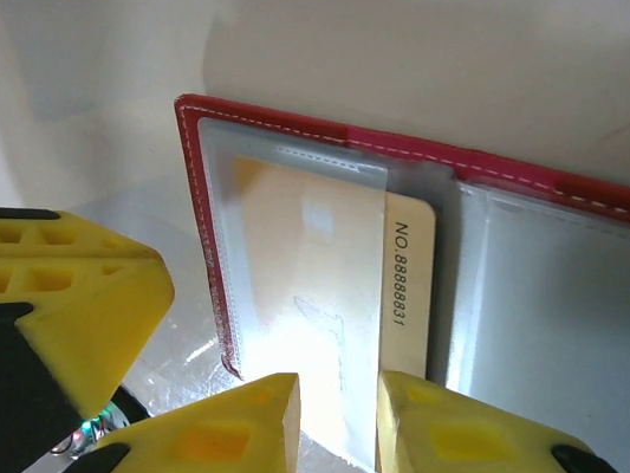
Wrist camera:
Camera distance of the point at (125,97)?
16.0 centimeters

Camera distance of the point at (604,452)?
8.1 centimeters

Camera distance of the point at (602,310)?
7.3 centimeters

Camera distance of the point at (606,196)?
6.9 centimeters

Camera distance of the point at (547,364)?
8.2 centimeters

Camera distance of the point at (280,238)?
12.1 centimeters

